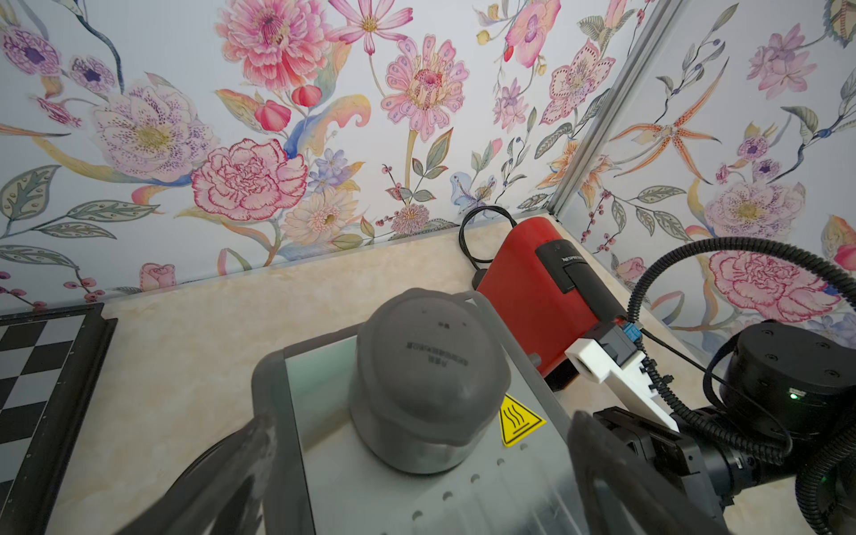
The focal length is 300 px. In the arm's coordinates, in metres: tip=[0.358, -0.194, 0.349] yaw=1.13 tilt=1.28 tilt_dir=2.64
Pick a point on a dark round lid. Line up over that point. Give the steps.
Dark round lid: pixel (435, 376)
Where the gripper would land: (402, 474)
Error right in the image ≈ 0.006 m
Error up in the image ≈ 0.024 m
Image right, in the arm's axes = (cos(yaw), sin(yaw)) = (cos(1.13), sin(1.13)) = (0.427, 0.904)
Image up, in the arm's axes = (-sin(yaw), cos(yaw)) = (-0.904, 0.427)
Move = error right × image right + error up × image up = 0.006 × (0.427, 0.904) + 0.024 × (-0.904, 0.427) = (-0.019, 0.016) m
Goal = tip + move = (0.358, -0.194) + (-0.019, 0.016) = (0.339, -0.178) m
Distance to move = √((-0.019)² + 0.016²) = 0.025 m
Lined up to begin with (within 0.02 m)? 0.025 ≥ 0.02, so no
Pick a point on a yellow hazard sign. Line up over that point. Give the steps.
Yellow hazard sign: pixel (518, 420)
Where the gripper would land: (402, 474)
Error right in the image ≈ 0.065 m
Error up in the image ≈ 0.028 m
Image right, in the arm's axes = (cos(yaw), sin(yaw)) = (cos(1.13), sin(1.13)) = (0.427, 0.904)
Image up, in the arm's axes = (-sin(yaw), cos(yaw)) = (-0.904, 0.427)
Move = error right × image right + error up × image up = 0.065 × (0.427, 0.904) + 0.028 × (-0.904, 0.427) = (0.002, 0.071) m
Goal = tip + move = (0.358, -0.194) + (0.002, 0.071) = (0.360, -0.123) m
Distance to move = √(0.002² + 0.071²) = 0.071 m
Lined up to begin with (within 0.02 m)? 0.071 ≥ 0.02, so no
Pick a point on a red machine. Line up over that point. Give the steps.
Red machine: pixel (551, 299)
Where the gripper would land: (402, 474)
Error right in the image ≈ 0.192 m
Error up in the image ≈ 0.205 m
Image right, in the arm's axes = (cos(yaw), sin(yaw)) = (cos(1.13), sin(1.13)) = (0.427, 0.904)
Image up, in the arm's axes = (-sin(yaw), cos(yaw)) = (-0.904, 0.427)
Move = error right × image right + error up × image up = 0.192 × (0.427, 0.904) + 0.205 × (-0.904, 0.427) = (-0.103, 0.261) m
Goal = tip + move = (0.358, -0.194) + (-0.103, 0.261) = (0.255, 0.067) m
Distance to move = √((-0.103)² + 0.261²) = 0.281 m
Lined up to begin with (within 0.02 m)? 0.281 ≥ 0.02, so no
